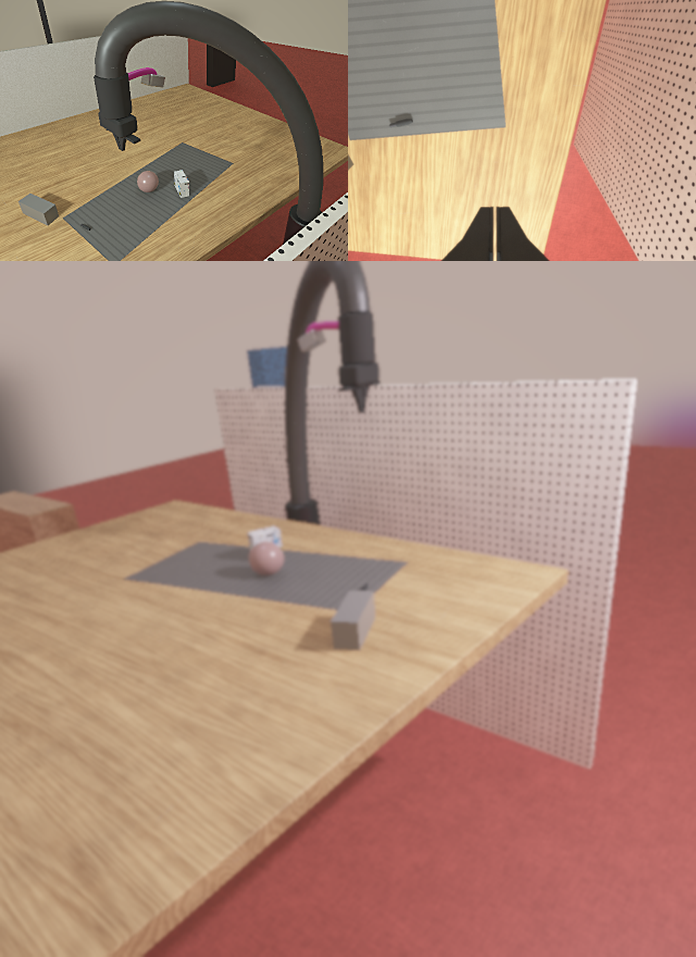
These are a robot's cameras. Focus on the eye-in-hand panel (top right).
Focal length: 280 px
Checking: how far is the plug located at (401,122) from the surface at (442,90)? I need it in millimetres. 78 mm
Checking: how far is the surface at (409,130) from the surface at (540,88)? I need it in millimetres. 206 mm
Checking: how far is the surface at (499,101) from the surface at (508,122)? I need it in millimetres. 36 mm
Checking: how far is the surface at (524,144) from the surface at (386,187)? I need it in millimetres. 236 mm
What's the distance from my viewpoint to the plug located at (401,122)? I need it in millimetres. 404 mm
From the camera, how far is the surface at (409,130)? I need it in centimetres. 41.8 cm
